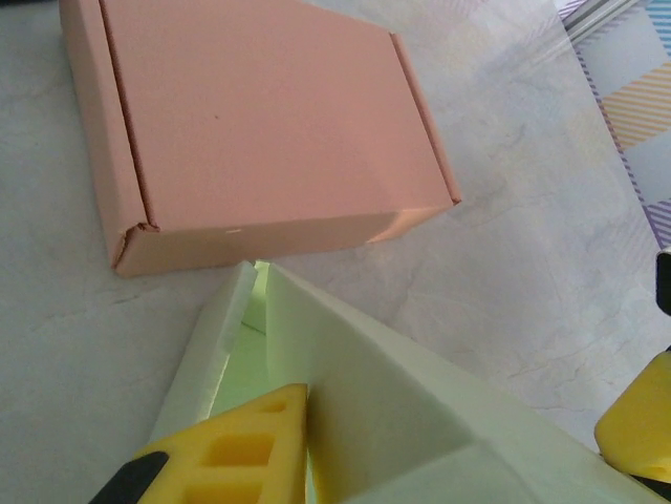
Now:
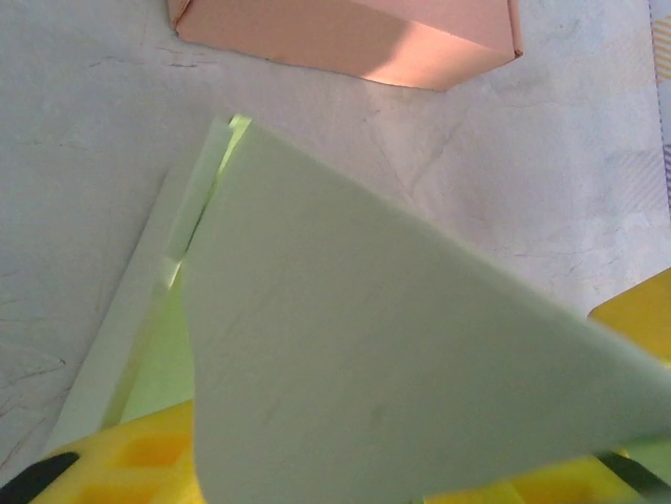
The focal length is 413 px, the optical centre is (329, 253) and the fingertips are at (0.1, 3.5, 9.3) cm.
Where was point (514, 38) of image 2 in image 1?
[449, 190]
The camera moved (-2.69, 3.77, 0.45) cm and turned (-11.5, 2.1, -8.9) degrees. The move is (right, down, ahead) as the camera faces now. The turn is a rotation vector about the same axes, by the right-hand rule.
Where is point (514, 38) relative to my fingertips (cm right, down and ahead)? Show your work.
Same point in image 1: (449, 190)
Lens distortion: small
Without the rotation = (449, 190) rotated by (11.5, -2.1, 8.9) degrees = (453, 122)
Parallax in y = 122 - 38 = 84 px
Pixels from centre = 122 - 253 = -131 px
Depth = (focal length * move down - pixels from centre * move ahead) / parallax = (413 * 3.77 - (-131) * 0.45) / 84 = (1557.01 - (-58.95)) / 84 = 1615.96 / 84 = 19.2 cm
Right of the camera ≈ 8.7 cm
Down from the camera ≈ -10.1 cm
From the fingertips = (right, down, depth) - fingertips = (8.7, -10.1, 19.2) - (0.1, 3.5, 9.3) = (8.6, -13.6, 9.9) cm
Between the fingers? no
